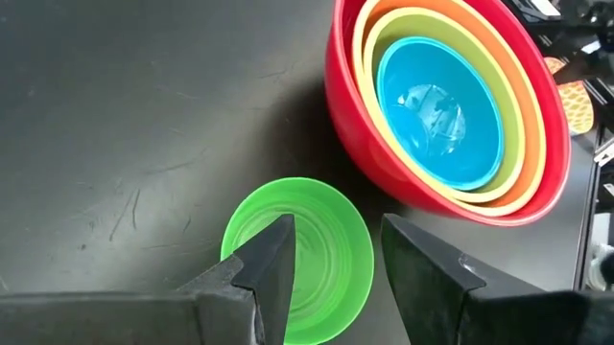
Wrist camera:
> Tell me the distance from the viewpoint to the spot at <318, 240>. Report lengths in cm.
27.3 centimetres
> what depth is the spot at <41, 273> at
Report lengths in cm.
20.1 centimetres
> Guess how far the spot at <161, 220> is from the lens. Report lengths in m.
0.239 metres
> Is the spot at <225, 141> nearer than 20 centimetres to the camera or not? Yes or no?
no
